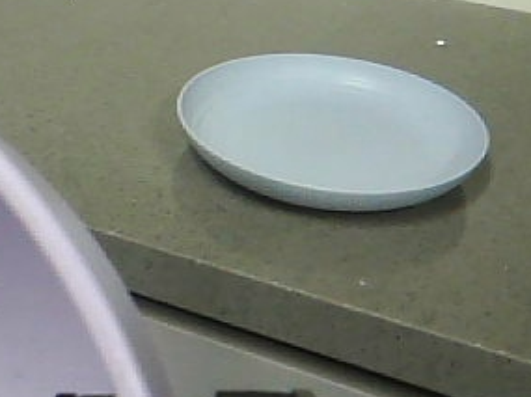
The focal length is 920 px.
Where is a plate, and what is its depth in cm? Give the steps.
Position in the image: (313, 131)
Endpoints: (178, 113), (485, 152)
Apparent size = √((485 − 178)² + (152 − 113)²) = 309 px
True size ≈ 21.7 cm
Depth = focal length × true size ÷ apparent size = 920 × 21.7 ÷ 309 = 64.6 cm
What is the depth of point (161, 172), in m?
0.648
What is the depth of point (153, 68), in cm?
80.4
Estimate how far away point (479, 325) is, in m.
0.524
